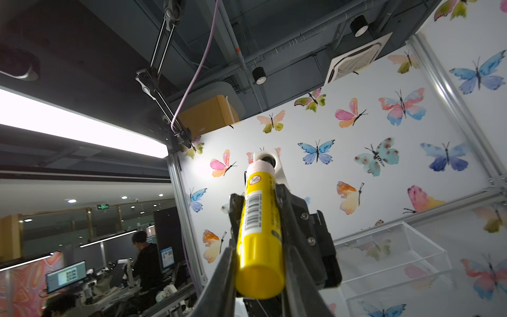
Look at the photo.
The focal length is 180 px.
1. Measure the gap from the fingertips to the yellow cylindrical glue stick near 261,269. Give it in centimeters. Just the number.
2.1
